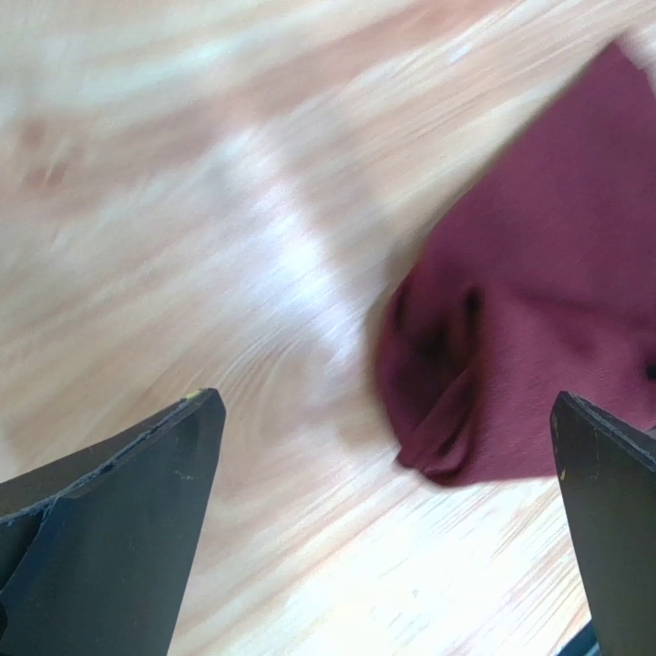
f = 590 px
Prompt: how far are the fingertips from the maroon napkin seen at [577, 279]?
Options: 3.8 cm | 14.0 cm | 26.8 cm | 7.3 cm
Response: 14.0 cm

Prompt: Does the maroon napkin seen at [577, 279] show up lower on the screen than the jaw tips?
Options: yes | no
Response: no

